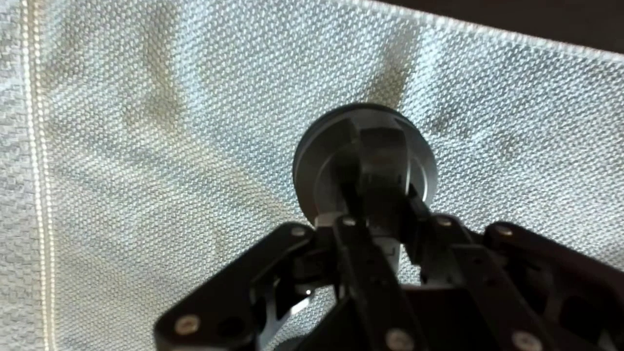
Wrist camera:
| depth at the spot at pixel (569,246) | 309 millimeters. |
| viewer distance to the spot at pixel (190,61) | 262 millimeters. |
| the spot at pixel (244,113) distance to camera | 272 millimeters. |
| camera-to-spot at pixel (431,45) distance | 256 millimeters. |
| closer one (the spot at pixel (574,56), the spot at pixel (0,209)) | The spot at pixel (574,56). |
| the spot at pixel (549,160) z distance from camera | 283 millimeters. |
